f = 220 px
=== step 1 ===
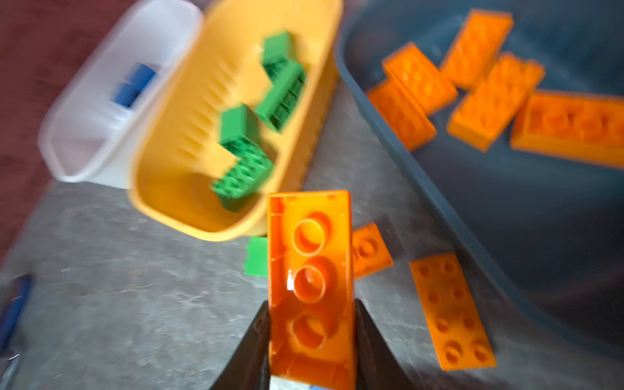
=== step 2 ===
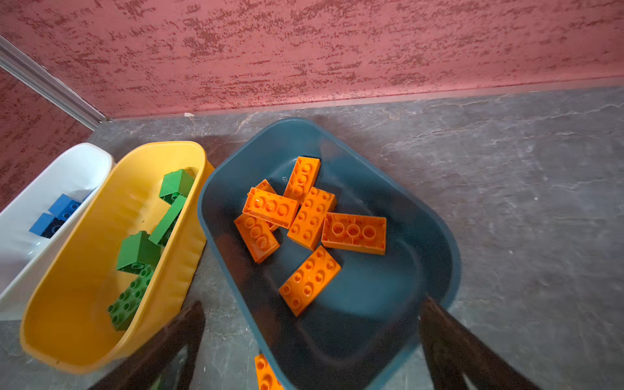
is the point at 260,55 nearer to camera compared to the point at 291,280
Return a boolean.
False
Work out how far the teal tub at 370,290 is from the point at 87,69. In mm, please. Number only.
645
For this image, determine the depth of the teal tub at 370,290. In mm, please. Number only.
217
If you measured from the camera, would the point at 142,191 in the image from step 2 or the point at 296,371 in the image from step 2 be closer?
point at 296,371 in the image from step 2
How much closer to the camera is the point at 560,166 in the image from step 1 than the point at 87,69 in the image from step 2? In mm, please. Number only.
288
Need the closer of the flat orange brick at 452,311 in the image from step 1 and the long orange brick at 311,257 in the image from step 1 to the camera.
long orange brick
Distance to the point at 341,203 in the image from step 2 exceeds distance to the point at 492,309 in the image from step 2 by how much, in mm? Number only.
78
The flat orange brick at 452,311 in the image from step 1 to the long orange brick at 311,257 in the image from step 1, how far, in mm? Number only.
127
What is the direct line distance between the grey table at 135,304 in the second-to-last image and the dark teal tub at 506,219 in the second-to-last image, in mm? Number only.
360
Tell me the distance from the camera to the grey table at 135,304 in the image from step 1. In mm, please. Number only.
244
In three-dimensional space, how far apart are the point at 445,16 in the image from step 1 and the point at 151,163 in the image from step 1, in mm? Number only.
317
